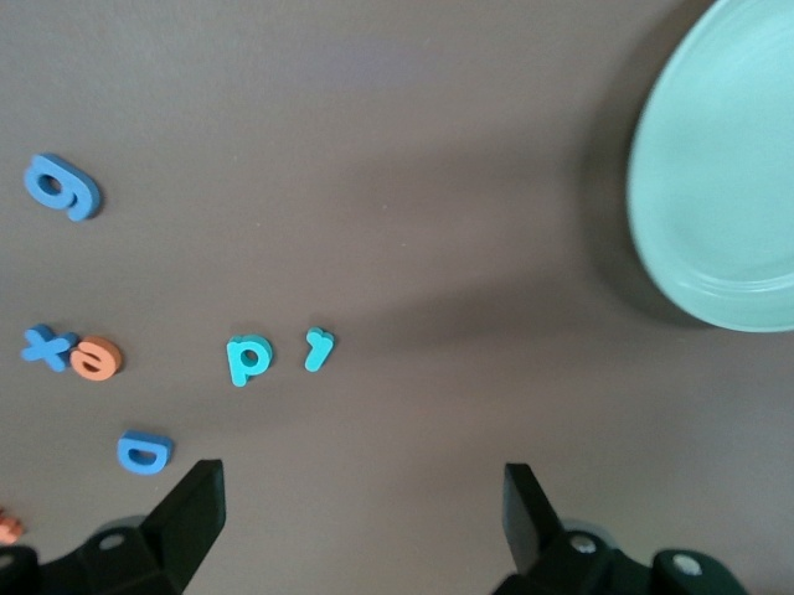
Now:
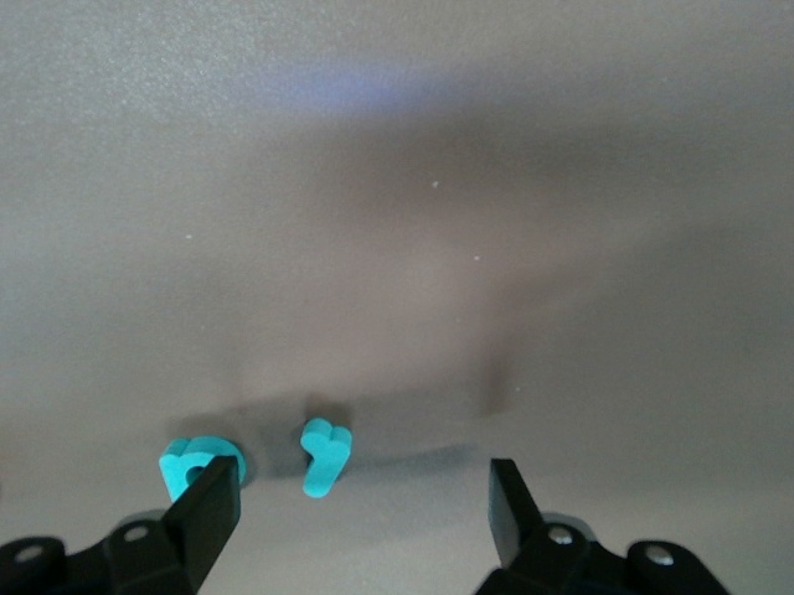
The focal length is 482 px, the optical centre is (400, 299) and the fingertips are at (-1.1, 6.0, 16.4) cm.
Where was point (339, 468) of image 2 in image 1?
[326, 354]
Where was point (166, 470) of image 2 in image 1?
[230, 351]
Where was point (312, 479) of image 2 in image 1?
[310, 360]
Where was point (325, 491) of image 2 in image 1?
[317, 367]
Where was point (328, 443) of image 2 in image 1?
[321, 338]
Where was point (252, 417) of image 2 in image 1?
[279, 322]
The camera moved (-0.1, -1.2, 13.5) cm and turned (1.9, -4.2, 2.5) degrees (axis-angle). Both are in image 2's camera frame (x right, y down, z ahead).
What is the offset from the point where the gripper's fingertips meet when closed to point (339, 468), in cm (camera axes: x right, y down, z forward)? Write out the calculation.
In image 1: (326, 354)
Lens distortion: small
Without the rotation = (326, 354) rotated by (-1.9, 4.2, -2.5) degrees = (364, 372)
Parallax in y = 372 - 468 = -96 px
Pixels from centre = 372 - 299 = 73 px
Depth = (focal length · move down - pixels from centre · move ahead) / parallax = (482 · (-1.2) - 73 · 13.5) / (-96) = (-578.4 - 985.5) / (-96) = -1563.9 / (-96) = 16.3 cm
Right of the camera = (x - centre x) · depth / focal length = (339 - 400) · 16.3 / 482 = -2.1 cm
Down from the camera = (y - centre y) · depth / focal length = (468 - 299) · 16.3 / 482 = 5.7 cm
Offset = (right, down, depth) - fingertips = (-2.1, 5.7, 16.3) - (-1.1, 6.0, 16.4) = (-1.0, -0.3, -0.1) cm
Between the fingers? yes
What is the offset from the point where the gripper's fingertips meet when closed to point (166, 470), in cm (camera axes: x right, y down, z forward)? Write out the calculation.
In image 1: (230, 351)
Lens distortion: small
Without the rotation = (230, 351) rotated by (-1.9, 4.2, -2.5) degrees = (271, 372)
Parallax in x = 271 - 166 = 105 px
Pixels from centre = 271 - 400 = -129 px
Depth = (focal length · move right - pixels from centre · move ahead) / parallax = (482 · (-0.1) - (-129) · 13.5) / 105 = (-48.2 - (-1741.5)) / 105 = 1693.3 / 105 = 16.1 cm
Right of the camera = (x - centre x) · depth / focal length = (166 - 400) · 16.1 / 482 = -7.8 cm
Down from the camera = (y - centre y) · depth / focal length = (470 - 299) · 16.1 / 482 = 5.7 cm
Offset = (right, down, depth) - fingertips = (-7.8, 5.7, 16.1) - (-1.1, 6.0, 16.4) = (-6.7, -0.3, -0.3) cm
Between the fingers? no
